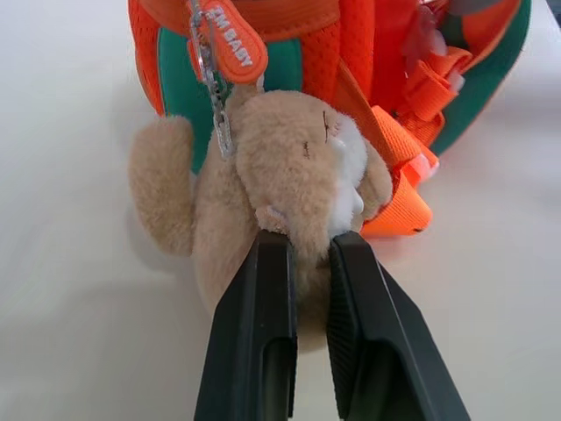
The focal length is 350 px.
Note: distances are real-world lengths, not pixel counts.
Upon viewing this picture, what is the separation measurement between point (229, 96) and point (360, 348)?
0.079 metres

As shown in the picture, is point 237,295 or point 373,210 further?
point 373,210

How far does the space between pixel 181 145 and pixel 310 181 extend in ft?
0.165

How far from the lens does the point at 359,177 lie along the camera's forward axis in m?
0.099

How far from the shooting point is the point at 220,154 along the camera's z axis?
101mm

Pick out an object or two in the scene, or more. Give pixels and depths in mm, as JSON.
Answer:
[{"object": "plush toy", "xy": [288, 174], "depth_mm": 86}, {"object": "orange tag", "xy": [227, 39], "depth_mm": 94}]

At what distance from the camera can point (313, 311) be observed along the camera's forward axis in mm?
81

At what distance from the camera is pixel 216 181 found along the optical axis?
0.102 m

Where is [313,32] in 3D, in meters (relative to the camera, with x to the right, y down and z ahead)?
(0.011, -0.059, 0.112)

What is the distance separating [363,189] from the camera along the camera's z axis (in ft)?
0.380

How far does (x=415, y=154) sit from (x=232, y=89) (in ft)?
0.314

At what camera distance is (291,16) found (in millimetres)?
108

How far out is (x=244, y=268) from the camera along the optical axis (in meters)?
0.073

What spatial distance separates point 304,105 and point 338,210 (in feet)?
0.104

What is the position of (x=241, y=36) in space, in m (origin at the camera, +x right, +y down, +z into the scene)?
(-0.011, -0.048, 0.094)

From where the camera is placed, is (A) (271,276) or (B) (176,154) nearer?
(A) (271,276)

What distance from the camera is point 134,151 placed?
11.3 centimetres

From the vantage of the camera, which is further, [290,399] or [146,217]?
[146,217]
